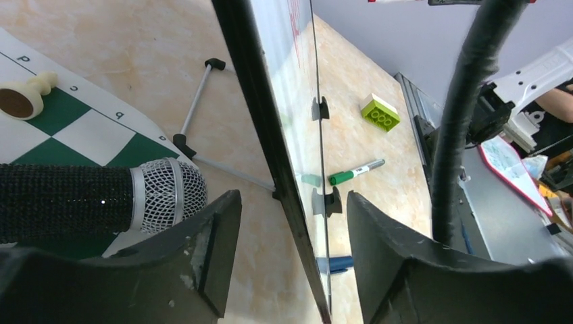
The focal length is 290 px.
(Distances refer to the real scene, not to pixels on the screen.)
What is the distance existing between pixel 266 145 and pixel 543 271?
0.178ft

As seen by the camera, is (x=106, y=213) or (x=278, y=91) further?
(x=106, y=213)

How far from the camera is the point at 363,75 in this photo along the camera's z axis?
0.648 meters

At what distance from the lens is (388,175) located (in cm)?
44.7

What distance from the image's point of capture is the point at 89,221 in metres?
0.152

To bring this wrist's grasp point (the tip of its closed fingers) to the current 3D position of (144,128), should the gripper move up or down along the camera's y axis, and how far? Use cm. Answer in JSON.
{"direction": "up", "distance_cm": 4.6}

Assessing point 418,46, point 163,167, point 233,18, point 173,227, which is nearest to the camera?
point 233,18

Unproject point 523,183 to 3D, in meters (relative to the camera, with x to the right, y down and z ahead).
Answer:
(0.712, 0.065, 0.885)

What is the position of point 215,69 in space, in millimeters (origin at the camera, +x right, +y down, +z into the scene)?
(-90, -110, 344)

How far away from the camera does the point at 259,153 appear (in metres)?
0.306

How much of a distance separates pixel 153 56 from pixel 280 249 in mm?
231

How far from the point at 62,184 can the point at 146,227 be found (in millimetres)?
48

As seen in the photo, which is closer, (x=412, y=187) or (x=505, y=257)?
(x=412, y=187)

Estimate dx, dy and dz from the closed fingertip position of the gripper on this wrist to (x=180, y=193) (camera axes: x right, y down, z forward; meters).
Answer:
(-0.065, -0.001, 0.023)

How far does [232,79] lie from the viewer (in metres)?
0.351

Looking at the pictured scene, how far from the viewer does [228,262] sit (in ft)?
0.404

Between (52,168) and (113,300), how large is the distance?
0.136 meters

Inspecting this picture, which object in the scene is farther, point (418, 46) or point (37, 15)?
point (418, 46)

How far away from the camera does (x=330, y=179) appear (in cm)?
34.8

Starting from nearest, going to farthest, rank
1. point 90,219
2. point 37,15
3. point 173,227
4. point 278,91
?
point 278,91 < point 173,227 < point 90,219 < point 37,15

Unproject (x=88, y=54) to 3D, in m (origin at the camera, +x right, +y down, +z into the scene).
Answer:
(-0.176, -0.094, 0.251)

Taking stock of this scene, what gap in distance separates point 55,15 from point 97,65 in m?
0.059

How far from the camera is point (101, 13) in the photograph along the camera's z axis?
0.942ft

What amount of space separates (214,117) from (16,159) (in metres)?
0.157

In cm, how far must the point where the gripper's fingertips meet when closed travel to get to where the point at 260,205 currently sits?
12.2

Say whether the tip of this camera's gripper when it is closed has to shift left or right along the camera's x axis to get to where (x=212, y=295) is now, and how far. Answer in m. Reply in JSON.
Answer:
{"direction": "left", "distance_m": 0.027}

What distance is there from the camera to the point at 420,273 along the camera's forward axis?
6.2cm
